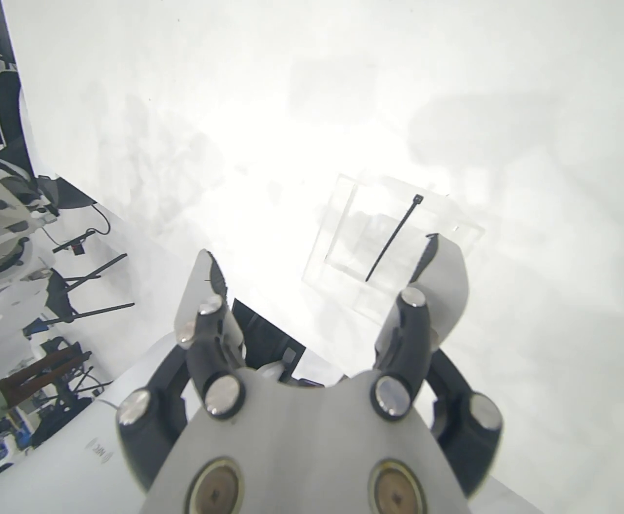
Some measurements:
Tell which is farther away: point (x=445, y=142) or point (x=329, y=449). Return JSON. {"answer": "point (x=445, y=142)"}
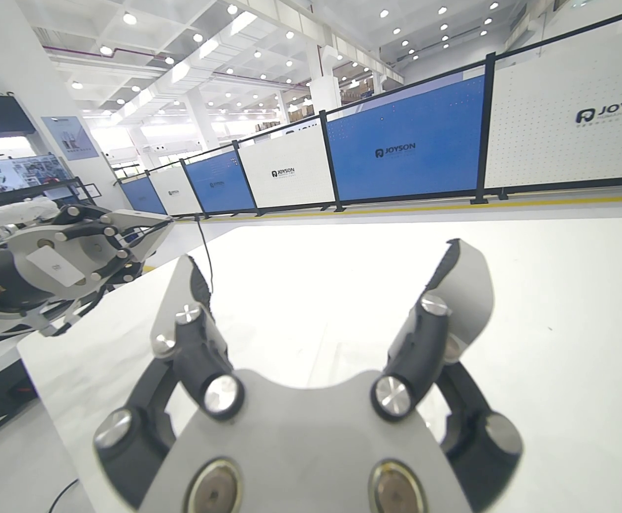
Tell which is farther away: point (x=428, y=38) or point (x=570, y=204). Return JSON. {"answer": "point (x=428, y=38)"}
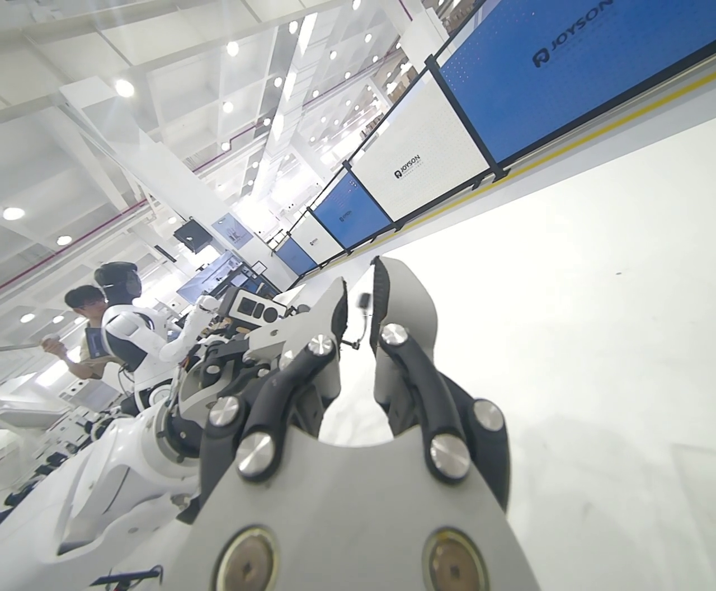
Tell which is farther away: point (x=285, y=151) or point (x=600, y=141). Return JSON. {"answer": "point (x=285, y=151)"}
